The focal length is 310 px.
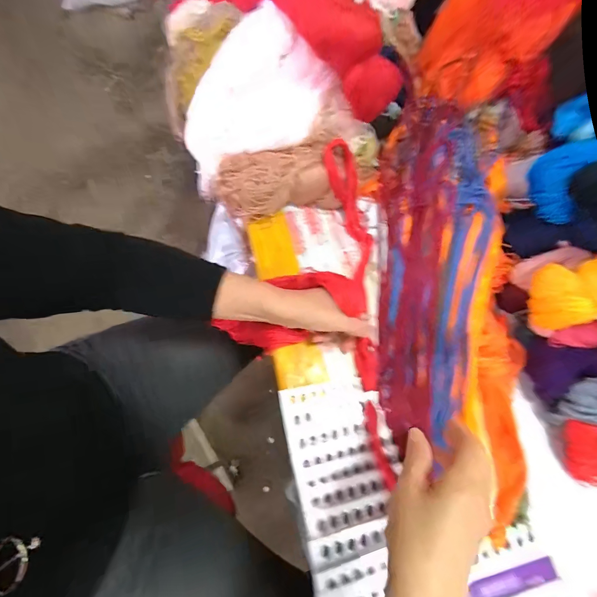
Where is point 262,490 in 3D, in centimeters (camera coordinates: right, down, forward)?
(-10.6, 55.9, 89.8)

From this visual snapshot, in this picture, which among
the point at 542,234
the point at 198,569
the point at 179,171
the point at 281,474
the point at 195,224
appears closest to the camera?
the point at 542,234

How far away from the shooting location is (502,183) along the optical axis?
431mm

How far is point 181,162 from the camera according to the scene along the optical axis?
1292 millimetres

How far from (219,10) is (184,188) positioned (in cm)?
90.1

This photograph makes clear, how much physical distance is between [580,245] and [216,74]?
0.53 metres

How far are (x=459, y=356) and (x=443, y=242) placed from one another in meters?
0.16

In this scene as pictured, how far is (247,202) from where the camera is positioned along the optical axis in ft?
1.50

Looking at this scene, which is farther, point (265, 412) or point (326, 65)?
point (265, 412)

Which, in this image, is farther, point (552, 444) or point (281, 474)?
point (281, 474)

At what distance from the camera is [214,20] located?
468mm

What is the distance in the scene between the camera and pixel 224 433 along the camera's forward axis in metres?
0.95

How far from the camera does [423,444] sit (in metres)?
0.27

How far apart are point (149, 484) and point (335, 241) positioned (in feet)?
1.44

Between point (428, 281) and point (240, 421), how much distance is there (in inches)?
30.03

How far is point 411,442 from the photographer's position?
0.919 feet

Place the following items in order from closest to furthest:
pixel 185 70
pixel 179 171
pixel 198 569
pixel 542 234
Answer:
pixel 542 234 < pixel 198 569 < pixel 185 70 < pixel 179 171

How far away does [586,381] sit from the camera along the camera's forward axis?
367mm

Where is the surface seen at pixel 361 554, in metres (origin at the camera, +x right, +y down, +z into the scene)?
(0.063, 0.258, 0.311)

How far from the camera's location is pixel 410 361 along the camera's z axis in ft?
1.34

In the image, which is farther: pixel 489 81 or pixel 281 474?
pixel 281 474

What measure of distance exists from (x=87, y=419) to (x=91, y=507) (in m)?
0.10

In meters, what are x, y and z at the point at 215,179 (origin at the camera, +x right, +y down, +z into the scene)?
(-0.136, -0.194, 0.504)
